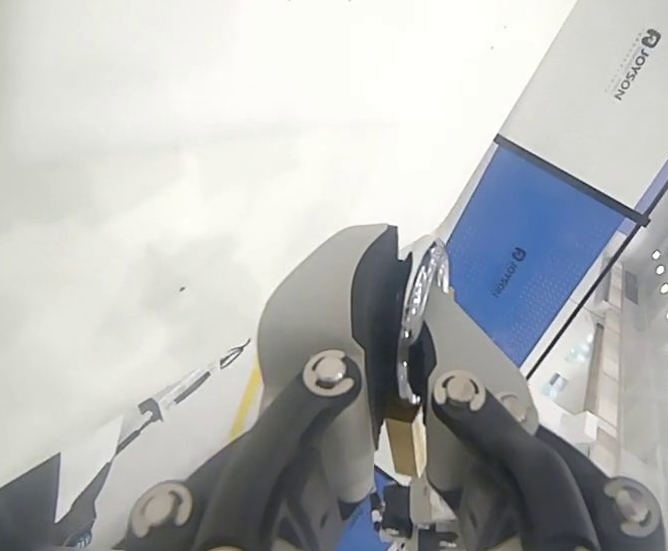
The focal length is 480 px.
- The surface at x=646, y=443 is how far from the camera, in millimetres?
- around 6669 millimetres
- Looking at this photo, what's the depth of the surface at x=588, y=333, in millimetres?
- around 7617 millimetres
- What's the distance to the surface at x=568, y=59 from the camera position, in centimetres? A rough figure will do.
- around 260 centimetres
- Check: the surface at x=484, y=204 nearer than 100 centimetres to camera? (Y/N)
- N
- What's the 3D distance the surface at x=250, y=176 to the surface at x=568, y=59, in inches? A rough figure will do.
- around 118 inches
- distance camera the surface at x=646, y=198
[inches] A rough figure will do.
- around 101 inches
